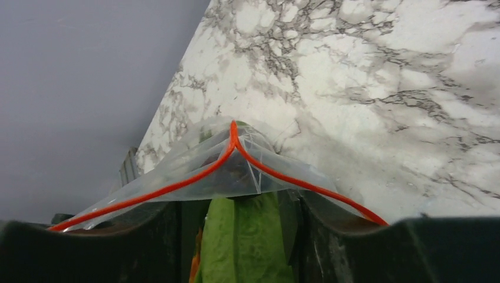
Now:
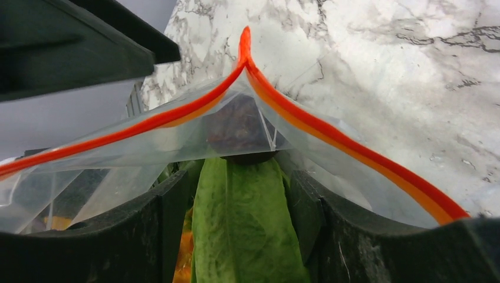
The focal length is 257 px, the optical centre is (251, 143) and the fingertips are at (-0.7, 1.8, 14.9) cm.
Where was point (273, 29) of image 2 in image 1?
[257, 98]
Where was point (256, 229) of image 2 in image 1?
[257, 261]
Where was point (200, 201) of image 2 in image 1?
[209, 231]
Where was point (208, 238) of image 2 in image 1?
[215, 266]
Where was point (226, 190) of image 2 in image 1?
[232, 224]
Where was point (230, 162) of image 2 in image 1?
[235, 200]
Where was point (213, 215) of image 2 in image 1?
[220, 245]
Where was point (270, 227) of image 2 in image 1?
[267, 256]
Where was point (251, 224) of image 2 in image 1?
[253, 256]
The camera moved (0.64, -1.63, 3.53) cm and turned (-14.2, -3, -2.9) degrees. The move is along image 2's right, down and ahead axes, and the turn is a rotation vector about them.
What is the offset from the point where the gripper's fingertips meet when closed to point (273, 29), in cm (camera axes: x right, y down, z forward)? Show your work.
Same point in image 1: (257, 98)
Lens distortion: small
Without the rotation = (257, 98) rotated by (14.2, 3, 2.9) degrees = (276, 28)
Disparity in x = 276 - 273 = 3 px, too small to triangulate
Depth ≈ 23.5 cm
Right of the camera = (x - centre x) × depth / focal length = (273 - 251) × 23.5 / 257 = 2.0 cm
Down from the camera = (y - centre y) × depth / focal length = (29 - 143) × 23.5 / 257 = -10.4 cm
From the fingertips = (right, down, depth) - fingertips = (2.0, -10.4, 23.5) - (-0.7, 1.8, 14.9) = (2.7, -12.2, 8.6) cm
Between the fingers? no
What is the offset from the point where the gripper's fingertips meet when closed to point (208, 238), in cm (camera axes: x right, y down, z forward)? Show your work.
Same point in image 1: (215, 266)
Lens distortion: small
Without the rotation = (215, 266) rotated by (14.2, 3, 2.9) degrees = (227, 193)
Disparity in y = 193 - 238 = -45 px
Pixels from centre = 193 - 143 = 50 px
Depth = (focal length × move down - pixels from centre × move ahead) / disparity = (257 × (-1.63) - 50 × 3.53) / (-45) = (-418.91 - 176.5) / (-45) = -595.41 / (-45) = 13.2 cm
Right of the camera = (x - centre x) × depth / focal length = (208 - 251) × 13.2 / 257 = -2.2 cm
Down from the camera = (y - centre y) × depth / focal length = (238 - 143) × 13.2 / 257 = 4.9 cm
From the fingertips = (right, down, depth) - fingertips = (-2.2, 4.9, 13.2) - (-0.7, 1.8, 14.9) = (-1.5, 3.1, -1.7) cm
Between the fingers? maybe
